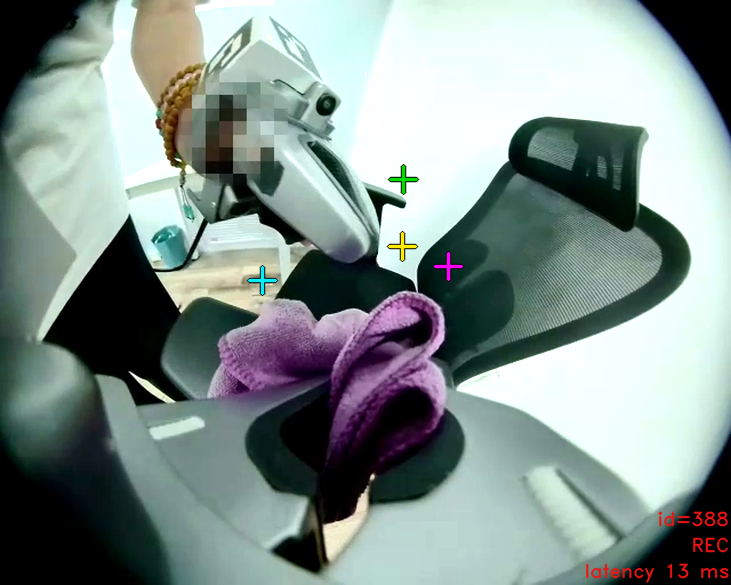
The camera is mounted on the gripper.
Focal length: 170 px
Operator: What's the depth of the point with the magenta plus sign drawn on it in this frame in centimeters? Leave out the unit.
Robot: 42.1
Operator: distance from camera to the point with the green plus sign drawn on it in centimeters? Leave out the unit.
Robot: 98.0
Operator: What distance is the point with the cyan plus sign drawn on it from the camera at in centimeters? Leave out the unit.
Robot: 114.7
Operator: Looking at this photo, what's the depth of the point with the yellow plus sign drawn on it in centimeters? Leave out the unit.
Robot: 105.5
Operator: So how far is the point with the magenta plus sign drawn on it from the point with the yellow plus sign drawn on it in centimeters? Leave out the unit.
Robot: 67.0
